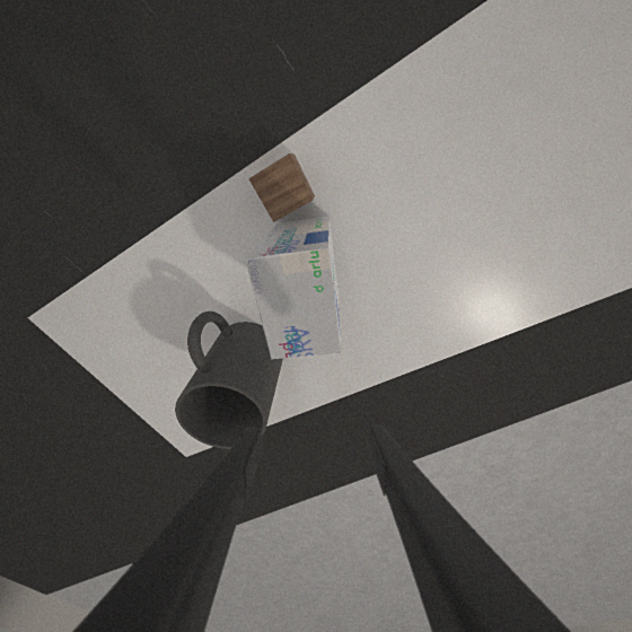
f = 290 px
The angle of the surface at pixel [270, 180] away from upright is 90°.
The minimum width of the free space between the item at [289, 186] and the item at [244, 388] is 10 cm.
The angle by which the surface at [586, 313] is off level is 0°.
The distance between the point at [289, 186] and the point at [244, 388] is 15 cm.
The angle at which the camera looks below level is 62°.
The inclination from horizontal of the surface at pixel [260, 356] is 90°.
